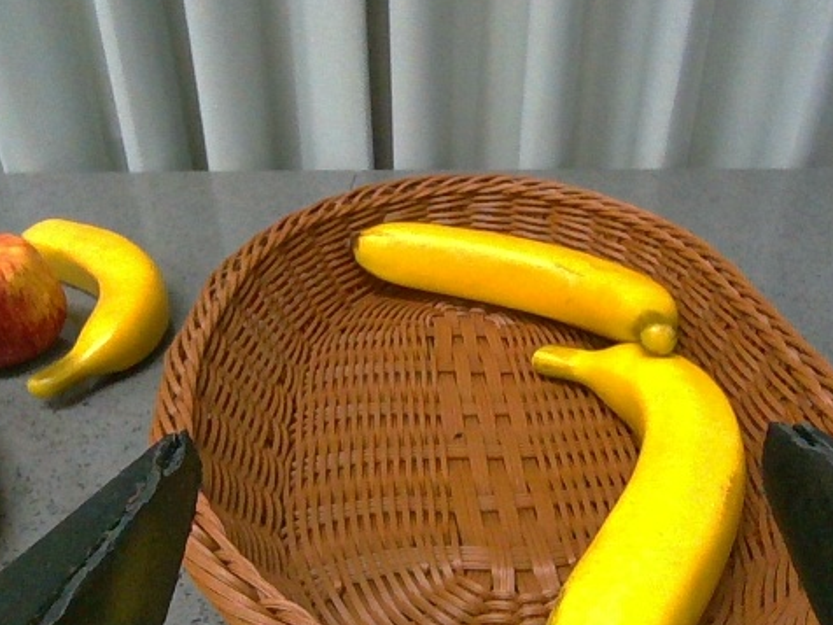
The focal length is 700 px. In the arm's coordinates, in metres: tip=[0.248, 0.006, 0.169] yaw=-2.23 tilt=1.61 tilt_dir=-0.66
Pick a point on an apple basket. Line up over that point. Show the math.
Apple basket: at (406, 494)
Going straight down, the gripper lands: below the picture
Gap right in the picture ≈ -0.010 m
Gap up in the picture ≈ 0.134 m
Picture right, in the arm's axes = (cos(yaw), sin(yaw)) = (cos(-2.23), sin(-2.23)) = (-0.612, -0.790)
Picture up, in the arm's axes = (-sin(yaw), cos(yaw)) = (0.790, -0.612)
Move = gap right × picture right + gap up × picture up = -0.010 × (-0.612, -0.790) + 0.134 × (0.790, -0.612) = (0.112, -0.074) m
Target = tip + move = (0.248, 0.006) + (0.112, -0.074) = (0.360, -0.068) m
Distance to move = √(0.112² + (-0.074)²) = 0.134 m
Already lined up (within 0.02 m)? 0.134 ≥ 0.02, so no
